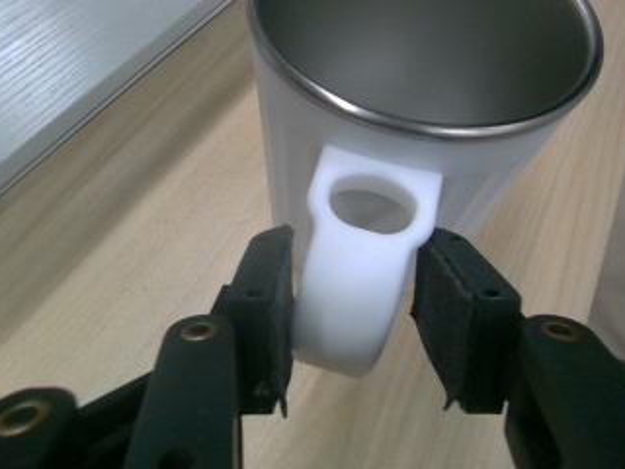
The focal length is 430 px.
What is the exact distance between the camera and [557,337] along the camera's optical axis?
2.64 inches

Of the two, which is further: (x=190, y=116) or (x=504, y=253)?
(x=190, y=116)

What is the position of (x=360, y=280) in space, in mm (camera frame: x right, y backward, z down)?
(10, -84, 9)

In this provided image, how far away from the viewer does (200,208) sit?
191 millimetres

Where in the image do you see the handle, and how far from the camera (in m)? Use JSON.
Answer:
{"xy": [360, 284], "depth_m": 0.084}

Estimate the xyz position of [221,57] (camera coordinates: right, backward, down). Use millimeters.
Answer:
(-51, -239, -100)

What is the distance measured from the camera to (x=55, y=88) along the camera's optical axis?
20.0 cm

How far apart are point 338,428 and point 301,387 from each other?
0.063 feet

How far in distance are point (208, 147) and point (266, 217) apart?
49mm

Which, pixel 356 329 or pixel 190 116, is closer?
pixel 356 329

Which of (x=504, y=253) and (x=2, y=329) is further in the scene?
(x=504, y=253)

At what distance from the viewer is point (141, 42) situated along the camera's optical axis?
8.62 inches

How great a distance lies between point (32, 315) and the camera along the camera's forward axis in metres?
0.163

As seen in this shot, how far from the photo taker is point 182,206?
7.51 inches

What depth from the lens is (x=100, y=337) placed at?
0.161m

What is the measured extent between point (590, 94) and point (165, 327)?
0.853 ft

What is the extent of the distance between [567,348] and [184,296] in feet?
0.459

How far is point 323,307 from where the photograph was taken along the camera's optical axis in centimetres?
8.4
